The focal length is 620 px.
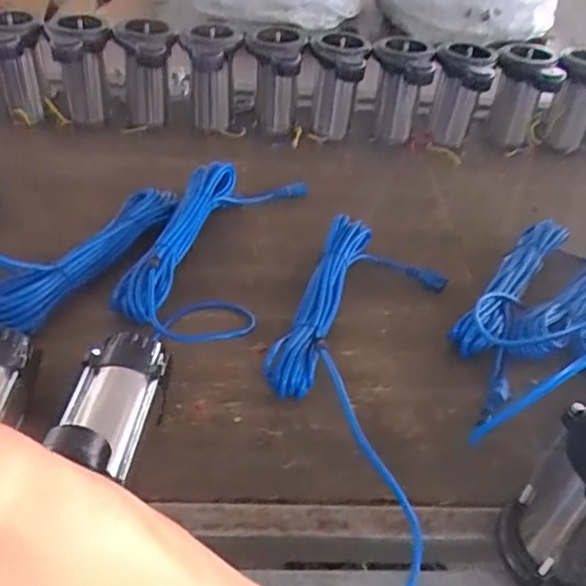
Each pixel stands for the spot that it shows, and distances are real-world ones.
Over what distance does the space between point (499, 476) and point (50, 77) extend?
3.648 ft

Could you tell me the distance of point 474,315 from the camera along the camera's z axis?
0.794 meters

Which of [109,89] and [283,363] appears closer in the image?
[283,363]

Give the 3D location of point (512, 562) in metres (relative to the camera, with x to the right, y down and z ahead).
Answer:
(0.219, 0.269, 0.623)

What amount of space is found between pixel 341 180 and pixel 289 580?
750 mm

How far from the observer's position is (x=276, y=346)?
0.775 meters

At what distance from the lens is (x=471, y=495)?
0.692 m

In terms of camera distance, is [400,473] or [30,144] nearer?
[400,473]

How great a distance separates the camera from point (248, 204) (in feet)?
3.567

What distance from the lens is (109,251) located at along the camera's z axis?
90.0cm

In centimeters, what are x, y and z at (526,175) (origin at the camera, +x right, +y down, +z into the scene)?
(44.6, -22.5, 119.3)

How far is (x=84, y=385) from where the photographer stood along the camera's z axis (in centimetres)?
65.9

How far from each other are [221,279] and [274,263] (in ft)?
0.281

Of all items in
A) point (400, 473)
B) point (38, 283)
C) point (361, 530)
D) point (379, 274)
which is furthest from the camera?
point (379, 274)

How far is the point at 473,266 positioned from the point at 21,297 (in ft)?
2.235

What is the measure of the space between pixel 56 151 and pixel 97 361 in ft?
1.847

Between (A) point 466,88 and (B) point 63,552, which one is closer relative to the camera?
(B) point 63,552

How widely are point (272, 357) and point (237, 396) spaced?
0.069 m

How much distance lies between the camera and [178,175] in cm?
121.3

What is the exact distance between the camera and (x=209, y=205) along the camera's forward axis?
1.031 m

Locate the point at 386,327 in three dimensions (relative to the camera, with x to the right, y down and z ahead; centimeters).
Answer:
(13.1, 4.9, 88.1)

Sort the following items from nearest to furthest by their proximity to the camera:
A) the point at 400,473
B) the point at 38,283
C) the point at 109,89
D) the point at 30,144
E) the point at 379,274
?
the point at 400,473
the point at 38,283
the point at 379,274
the point at 30,144
the point at 109,89

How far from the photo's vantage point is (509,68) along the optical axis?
1193 millimetres
